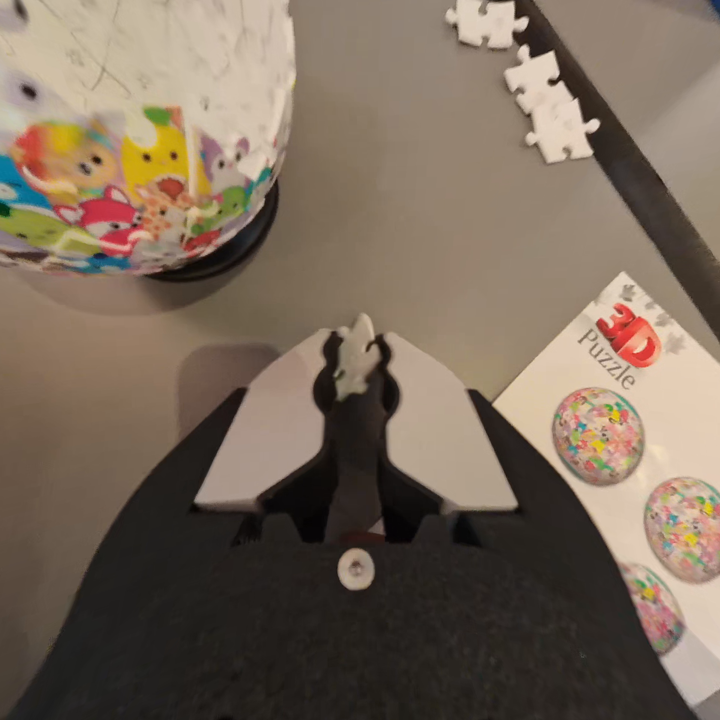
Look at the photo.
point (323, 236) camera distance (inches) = 5.9
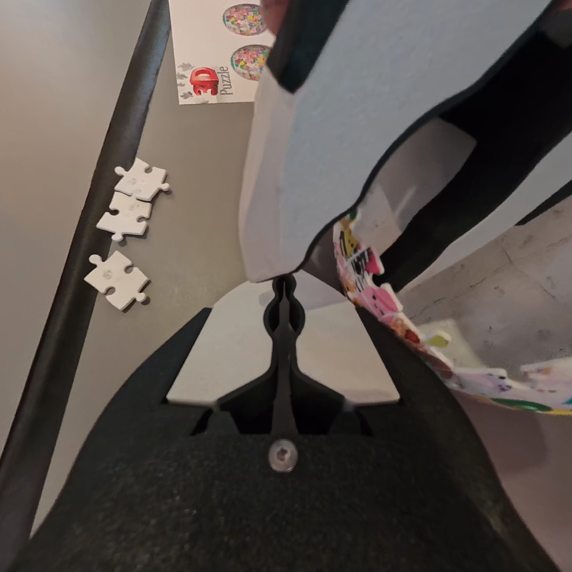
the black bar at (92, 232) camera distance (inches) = 6.2
